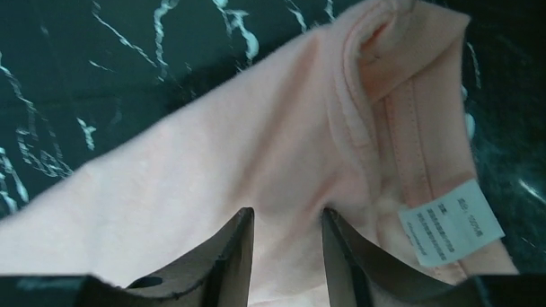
Operator: Measure the gap from the fingertips to the pink cloth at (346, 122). [m] Leave out the unit.
Robot: 0.048
Operator: Measure the gap from the fingertips to the white label. [m] Leave out the unit.
Robot: 0.066
